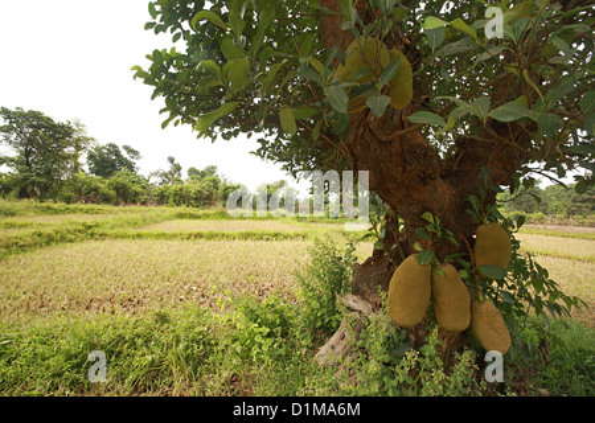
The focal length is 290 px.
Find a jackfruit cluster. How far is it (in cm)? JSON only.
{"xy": [444, 303], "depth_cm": 158.4}
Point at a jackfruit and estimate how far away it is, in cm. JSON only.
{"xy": [409, 292], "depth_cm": 154.9}
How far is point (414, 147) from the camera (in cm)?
169.0
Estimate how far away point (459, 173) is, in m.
2.016
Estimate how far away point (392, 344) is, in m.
2.006
